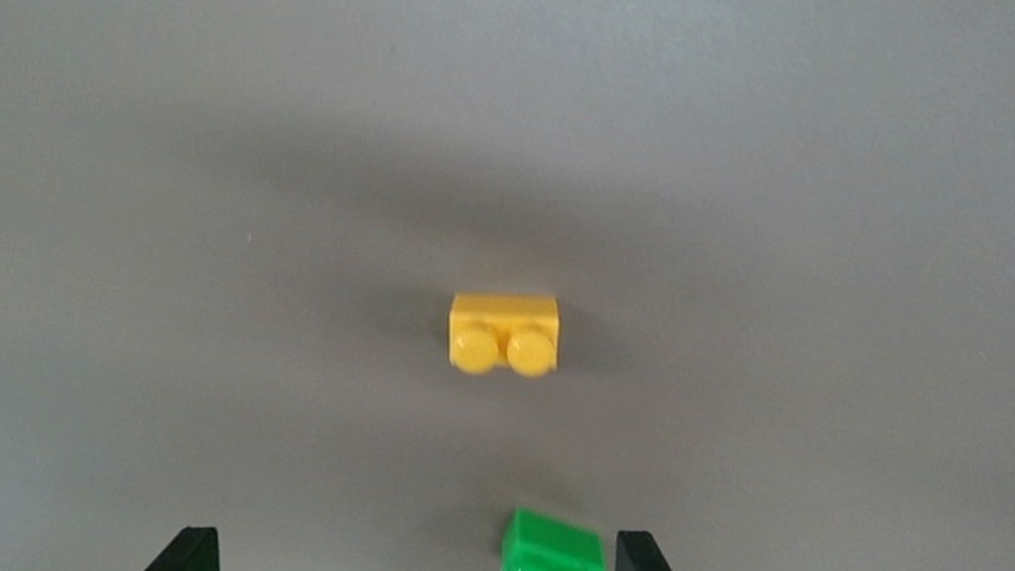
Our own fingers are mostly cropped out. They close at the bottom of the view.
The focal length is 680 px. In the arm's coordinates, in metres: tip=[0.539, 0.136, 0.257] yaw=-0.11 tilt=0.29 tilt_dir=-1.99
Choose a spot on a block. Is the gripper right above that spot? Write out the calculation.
Block: at (498, 331)
Spot straight below the gripper: (483, 241)
Offset right in the image ≈ 0.011 m
Offset up in the image ≈ -0.041 m
Image right, in the arm's axes = (cos(yaw), sin(yaw)) = (cos(-0.11), sin(-0.11)) = (0.994, -0.110)
Image up, in the arm's axes = (-sin(yaw), cos(yaw)) = (0.110, 0.994)
Move = offset right × image right + offset up × image up = 0.011 × (0.994, -0.110) + (-0.041) × (0.110, 0.994) = (0.006, -0.042) m
New position = tip + move = (0.539, 0.136) + (0.006, -0.042) = (0.545, 0.094) m
Length of the move = √(0.006² + (-0.042)²) = 0.042 m
Lined up (within 0.02 m)? 0.042 ≥ 0.02, so no
